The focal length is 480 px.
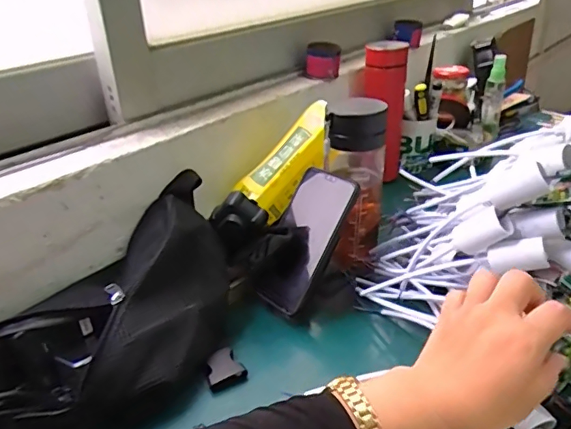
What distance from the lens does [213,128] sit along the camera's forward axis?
0.581 meters

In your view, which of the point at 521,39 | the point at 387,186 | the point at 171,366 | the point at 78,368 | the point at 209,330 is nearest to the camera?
the point at 78,368

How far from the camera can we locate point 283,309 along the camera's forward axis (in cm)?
51.1

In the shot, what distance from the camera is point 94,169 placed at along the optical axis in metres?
0.468

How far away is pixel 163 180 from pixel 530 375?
0.394 meters

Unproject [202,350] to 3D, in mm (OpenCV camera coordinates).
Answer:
(-80, 132, 461)

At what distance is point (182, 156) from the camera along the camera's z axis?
54.4 cm

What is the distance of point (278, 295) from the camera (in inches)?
20.12

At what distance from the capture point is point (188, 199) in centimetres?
55.0

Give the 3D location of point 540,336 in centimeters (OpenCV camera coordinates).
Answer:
(16.8, 8.0, 32.9)

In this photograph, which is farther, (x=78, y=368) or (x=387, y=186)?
(x=387, y=186)

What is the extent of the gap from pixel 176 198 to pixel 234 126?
0.437ft

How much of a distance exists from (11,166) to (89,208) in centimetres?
8.4

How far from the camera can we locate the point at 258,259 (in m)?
0.511

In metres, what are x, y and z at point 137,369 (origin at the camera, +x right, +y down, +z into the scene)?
(-0.127, 0.133, 0.404)

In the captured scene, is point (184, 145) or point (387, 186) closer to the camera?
point (184, 145)

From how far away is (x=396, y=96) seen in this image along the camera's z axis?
760 millimetres

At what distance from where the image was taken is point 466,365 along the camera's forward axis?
1.075ft

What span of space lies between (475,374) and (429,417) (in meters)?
0.042

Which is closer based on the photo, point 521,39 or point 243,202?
point 243,202

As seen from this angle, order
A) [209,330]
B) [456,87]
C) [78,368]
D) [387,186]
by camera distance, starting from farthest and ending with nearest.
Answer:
[456,87] > [387,186] > [209,330] > [78,368]

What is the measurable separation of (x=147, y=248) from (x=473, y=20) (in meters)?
0.981

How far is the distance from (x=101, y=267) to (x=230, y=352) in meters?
0.167
